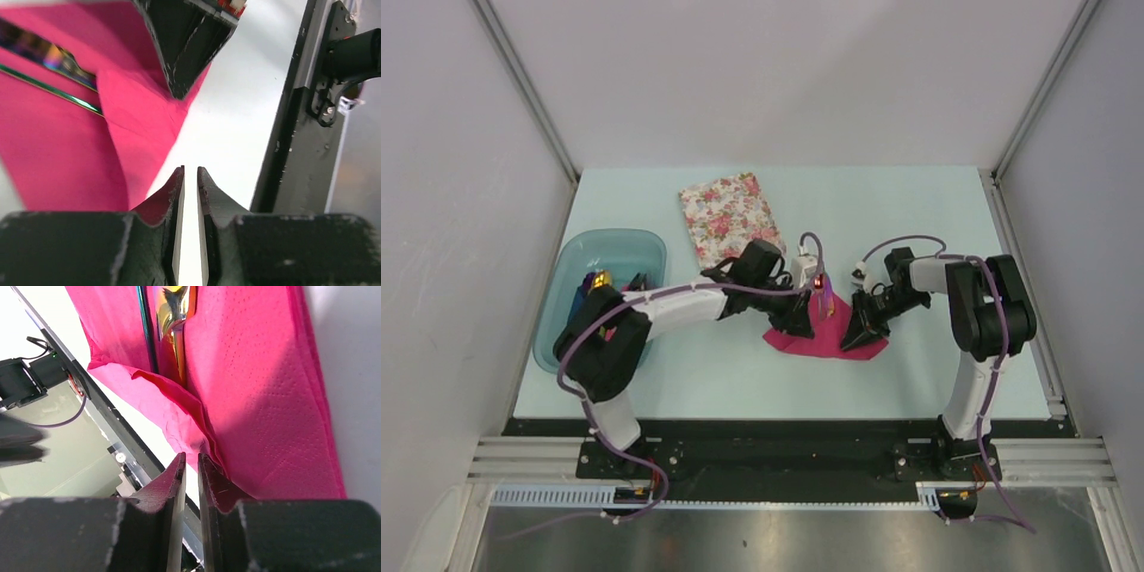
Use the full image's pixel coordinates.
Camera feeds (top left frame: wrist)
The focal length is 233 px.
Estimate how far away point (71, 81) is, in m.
0.18
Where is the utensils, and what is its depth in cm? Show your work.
Location: (50, 62)
Endpoints: (42, 65), (53, 43)
Apparent size = √((53 − 42)² + (65 − 43)²) = 25 px
True size ≈ 1.9 cm
Distance from the camera = focal length × true size / apparent size = 233 × 1.9 / 25 = 17.7 cm
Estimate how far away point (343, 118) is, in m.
0.40
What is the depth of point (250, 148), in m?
0.29
